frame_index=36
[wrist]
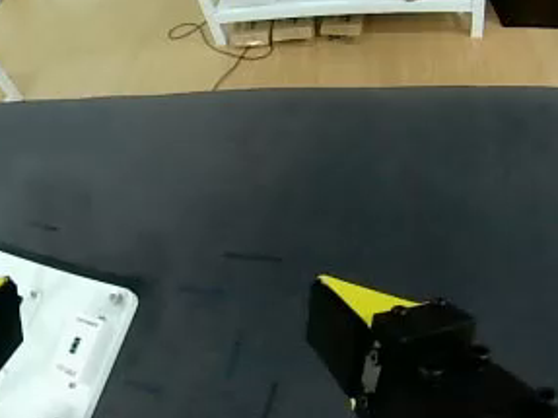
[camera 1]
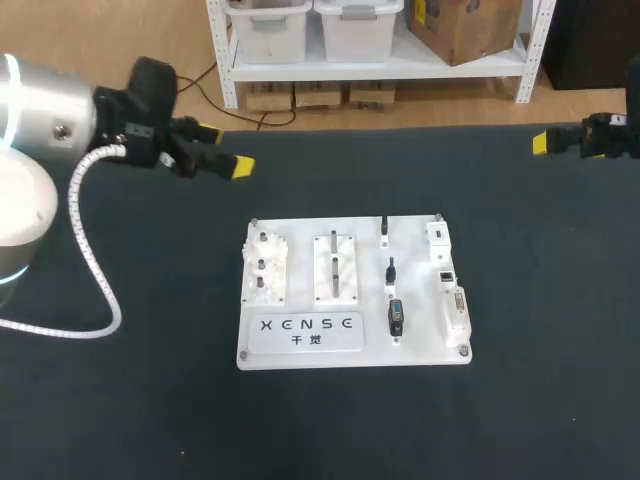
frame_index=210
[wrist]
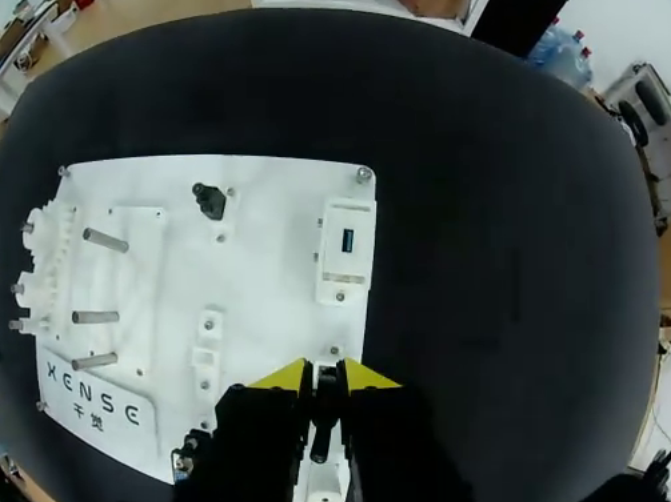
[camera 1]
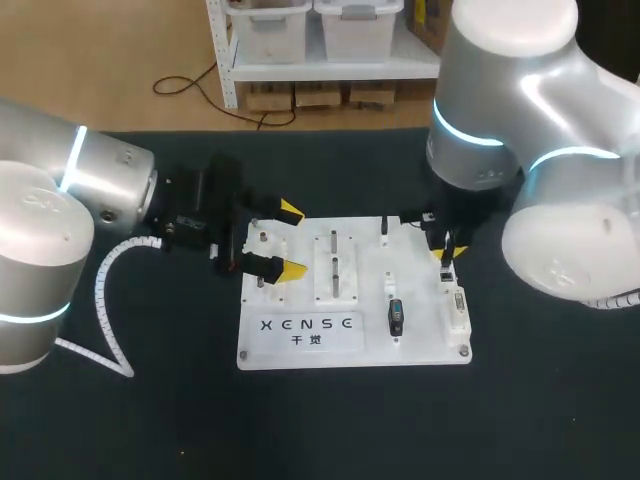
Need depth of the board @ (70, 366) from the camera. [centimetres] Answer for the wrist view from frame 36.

Approximately 25.0 centimeters

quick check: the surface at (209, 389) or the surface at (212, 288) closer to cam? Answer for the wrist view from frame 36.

The surface at (209, 389)

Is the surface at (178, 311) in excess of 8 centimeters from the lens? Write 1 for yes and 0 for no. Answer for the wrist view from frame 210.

1

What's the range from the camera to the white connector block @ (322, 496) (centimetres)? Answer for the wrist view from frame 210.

Approximately 9.0 centimeters

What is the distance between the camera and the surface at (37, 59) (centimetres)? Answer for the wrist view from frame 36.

Approximately 189.6 centimeters

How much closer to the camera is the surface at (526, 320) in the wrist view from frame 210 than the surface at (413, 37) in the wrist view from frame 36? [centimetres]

121.8 centimeters

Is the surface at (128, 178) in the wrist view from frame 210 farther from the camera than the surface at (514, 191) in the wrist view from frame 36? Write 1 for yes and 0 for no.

0

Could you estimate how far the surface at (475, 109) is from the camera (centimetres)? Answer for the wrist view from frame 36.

Approximately 33.2 centimeters

